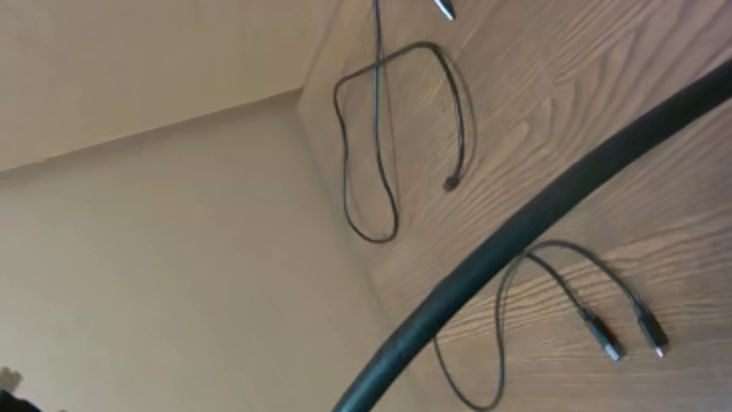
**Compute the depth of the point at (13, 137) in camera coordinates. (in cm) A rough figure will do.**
74 centimetres

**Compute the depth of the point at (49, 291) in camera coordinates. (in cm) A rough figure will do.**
86 centimetres

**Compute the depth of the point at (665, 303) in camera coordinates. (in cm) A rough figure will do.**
48 centimetres

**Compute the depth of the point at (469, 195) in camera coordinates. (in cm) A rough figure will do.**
67 centimetres

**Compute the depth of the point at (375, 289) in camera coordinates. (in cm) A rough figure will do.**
98 centimetres

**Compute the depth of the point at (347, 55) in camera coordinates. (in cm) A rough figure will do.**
82 centimetres

